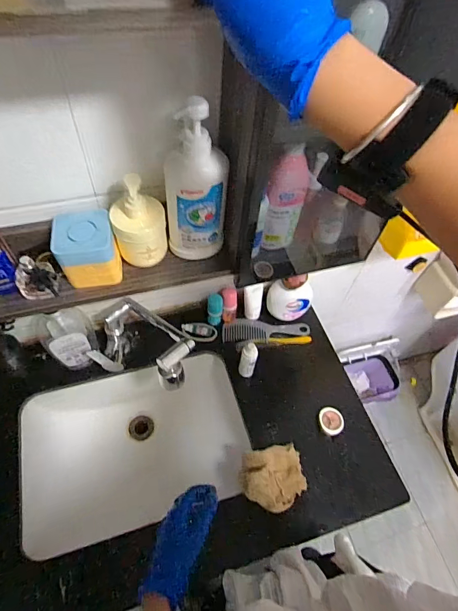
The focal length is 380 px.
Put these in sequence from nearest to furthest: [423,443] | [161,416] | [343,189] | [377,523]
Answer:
[343,189] → [161,416] → [377,523] → [423,443]

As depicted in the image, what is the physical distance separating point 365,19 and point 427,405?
5.073 ft

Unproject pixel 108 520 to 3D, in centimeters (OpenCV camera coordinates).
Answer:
(-28.3, 50.7, 88.6)

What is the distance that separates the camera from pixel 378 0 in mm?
379

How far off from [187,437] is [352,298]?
0.873 m

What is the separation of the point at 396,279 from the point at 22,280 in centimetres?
122.7

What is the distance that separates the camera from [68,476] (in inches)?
33.96

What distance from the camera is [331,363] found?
2.886 feet

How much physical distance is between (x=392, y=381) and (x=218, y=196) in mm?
1256

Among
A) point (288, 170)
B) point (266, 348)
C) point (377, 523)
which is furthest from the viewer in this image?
point (377, 523)

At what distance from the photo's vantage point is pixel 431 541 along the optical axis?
1.359 metres

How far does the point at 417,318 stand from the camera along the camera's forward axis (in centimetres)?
141.0

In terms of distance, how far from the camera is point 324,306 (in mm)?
1559

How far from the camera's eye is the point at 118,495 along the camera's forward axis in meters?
0.911

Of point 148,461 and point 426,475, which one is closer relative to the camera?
point 148,461

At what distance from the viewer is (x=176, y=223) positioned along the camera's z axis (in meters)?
0.567

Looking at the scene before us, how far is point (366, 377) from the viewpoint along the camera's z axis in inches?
60.95

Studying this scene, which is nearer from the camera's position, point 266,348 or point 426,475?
point 266,348

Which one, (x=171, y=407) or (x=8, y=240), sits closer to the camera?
(x=8, y=240)

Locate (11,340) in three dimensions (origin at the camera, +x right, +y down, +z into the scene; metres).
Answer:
(-0.426, 0.069, 0.737)

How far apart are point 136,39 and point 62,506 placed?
0.899m

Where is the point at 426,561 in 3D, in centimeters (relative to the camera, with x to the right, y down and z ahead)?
(69.4, 90.1, 132.3)

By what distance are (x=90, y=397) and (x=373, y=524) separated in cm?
113.2
